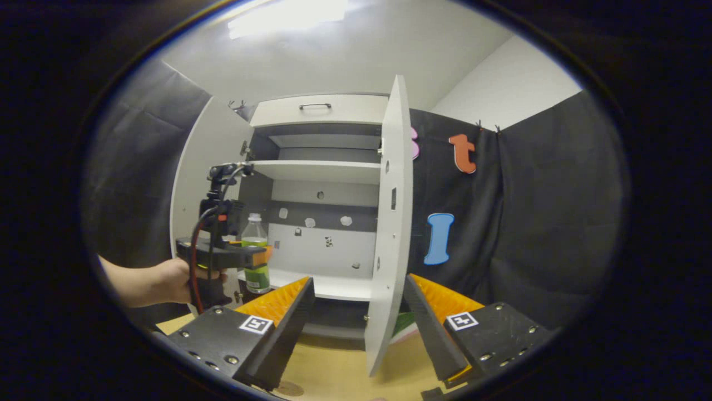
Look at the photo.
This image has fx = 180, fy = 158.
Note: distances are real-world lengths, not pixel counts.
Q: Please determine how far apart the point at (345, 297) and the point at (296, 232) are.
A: around 39.8 centimetres
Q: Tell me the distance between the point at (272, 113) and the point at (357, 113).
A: around 31.2 centimetres
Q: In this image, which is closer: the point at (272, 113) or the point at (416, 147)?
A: the point at (272, 113)
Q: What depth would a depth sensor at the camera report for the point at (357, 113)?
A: around 52.5 centimetres
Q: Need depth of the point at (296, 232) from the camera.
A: around 75.9 centimetres
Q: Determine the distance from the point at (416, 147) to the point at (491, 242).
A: around 76.7 centimetres
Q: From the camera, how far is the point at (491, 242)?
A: around 81.0 centimetres
